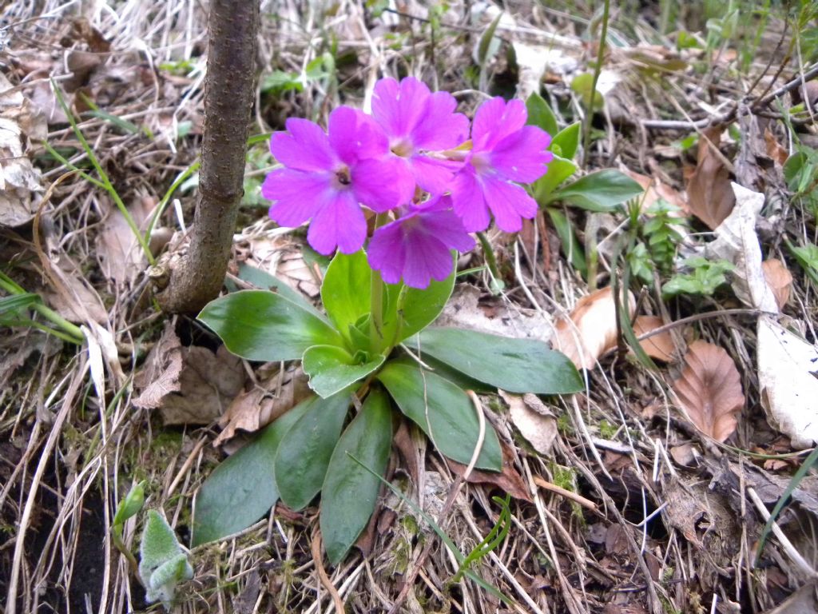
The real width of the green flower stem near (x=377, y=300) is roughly 0.3 cm.
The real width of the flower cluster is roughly 6.3 cm.
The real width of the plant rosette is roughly 9.3 cm.
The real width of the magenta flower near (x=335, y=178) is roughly 2.9 cm.
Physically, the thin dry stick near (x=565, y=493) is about 1.9 cm in length.
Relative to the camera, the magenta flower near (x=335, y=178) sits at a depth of 17.5 cm.
